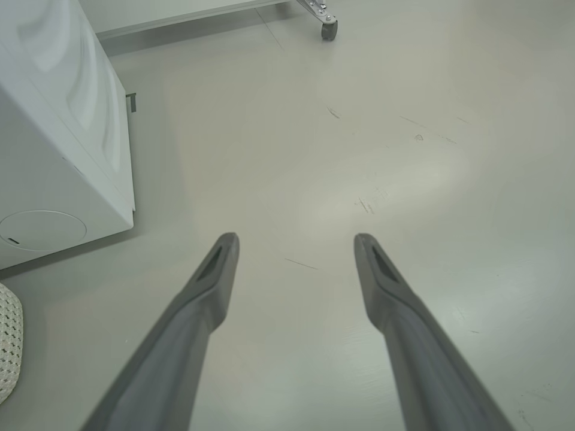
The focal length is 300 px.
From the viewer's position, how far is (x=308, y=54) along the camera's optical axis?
90.6 cm

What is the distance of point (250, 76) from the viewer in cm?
85.1

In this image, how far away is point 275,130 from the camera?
70.8 cm

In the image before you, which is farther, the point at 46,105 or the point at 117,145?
the point at 117,145

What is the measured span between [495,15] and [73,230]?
1.39m

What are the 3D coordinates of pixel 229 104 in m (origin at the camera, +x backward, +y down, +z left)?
(-0.777, -0.289, 0.154)

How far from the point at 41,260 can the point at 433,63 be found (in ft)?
3.46

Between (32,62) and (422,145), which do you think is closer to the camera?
(32,62)

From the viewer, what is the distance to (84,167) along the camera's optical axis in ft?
1.33

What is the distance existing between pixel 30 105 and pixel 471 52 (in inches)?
41.67

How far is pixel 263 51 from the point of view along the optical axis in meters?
0.93

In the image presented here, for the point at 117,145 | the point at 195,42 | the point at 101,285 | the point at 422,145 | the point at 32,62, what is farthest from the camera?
the point at 195,42

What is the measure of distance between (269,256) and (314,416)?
9.95 inches

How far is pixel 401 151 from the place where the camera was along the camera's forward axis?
648 mm

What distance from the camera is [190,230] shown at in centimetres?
54.7

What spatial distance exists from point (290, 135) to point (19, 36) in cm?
48.1

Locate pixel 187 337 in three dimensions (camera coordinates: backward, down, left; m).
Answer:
(-0.070, 0.030, 0.025)

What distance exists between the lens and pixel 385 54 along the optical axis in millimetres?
884

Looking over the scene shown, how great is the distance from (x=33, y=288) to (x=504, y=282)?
0.80 meters

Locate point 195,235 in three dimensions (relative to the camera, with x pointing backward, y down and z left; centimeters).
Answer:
(-54.2, 3.6, 17.3)

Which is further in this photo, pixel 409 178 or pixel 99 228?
pixel 409 178

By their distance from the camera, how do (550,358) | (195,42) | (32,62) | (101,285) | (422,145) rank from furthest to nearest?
(195,42), (422,145), (101,285), (550,358), (32,62)

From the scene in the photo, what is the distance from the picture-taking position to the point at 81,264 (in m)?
0.51
